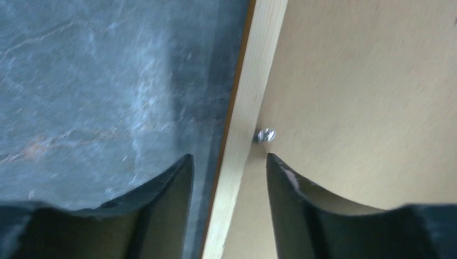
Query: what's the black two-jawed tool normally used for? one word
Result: gripping
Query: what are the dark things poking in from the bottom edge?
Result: black gripper fingers
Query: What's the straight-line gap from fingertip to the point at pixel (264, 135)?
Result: 3 cm
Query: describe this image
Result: A blurry wrist-cam view of two black gripper jaws near a small shiny silver object beside a pale strip, with a mottled blue-grey surface on the left and a plain tan one on the right.
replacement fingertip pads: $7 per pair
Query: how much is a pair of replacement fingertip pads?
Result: $7
